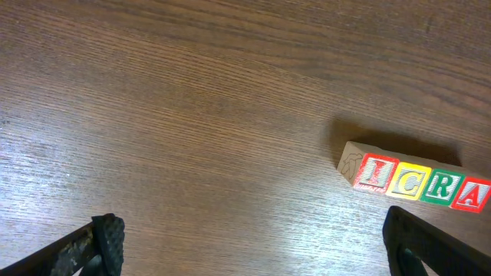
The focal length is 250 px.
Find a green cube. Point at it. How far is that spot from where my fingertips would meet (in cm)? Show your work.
Where the fingertips would meet: pixel (243, 226), depth ~ 9.5 cm
Green cube: pixel (446, 180), depth ~ 20.0 cm
Forward = object depth - fingertip depth = 20.0 - 9.5 = 10.5 cm
Right of the fingertips ~ 16.4 cm
Down from the fingertips ~ 0.1 cm
Straight-line distance = sqrt(forward**2 + right**2 + down**2) = sqrt(10.5**2 + 16.4**2 + 0.1**2) = 19.5 cm
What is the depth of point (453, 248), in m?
0.06
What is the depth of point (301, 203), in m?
0.23
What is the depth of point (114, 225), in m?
0.08
